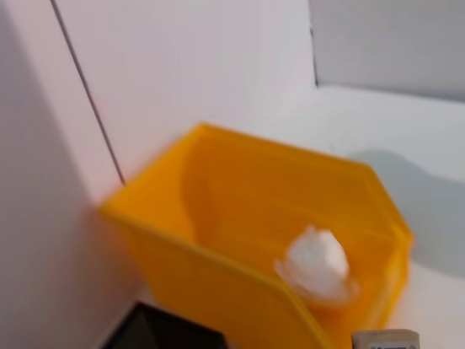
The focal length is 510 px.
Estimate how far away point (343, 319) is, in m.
0.415
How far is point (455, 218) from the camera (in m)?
0.518
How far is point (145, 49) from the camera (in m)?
0.457
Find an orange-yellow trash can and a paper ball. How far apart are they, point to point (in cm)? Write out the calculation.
Orange-yellow trash can: pixel (211, 232), depth ≈ 53.2 cm
Paper ball: pixel (316, 265), depth ≈ 42.5 cm
Offset across the image ≈ 9.8 cm
Depth offset = 53.2 - 42.5 = 10.7 cm
Distance = √(offset across the image² + depth offset²) = √(9.8² + 10.7²) = 14.5 cm
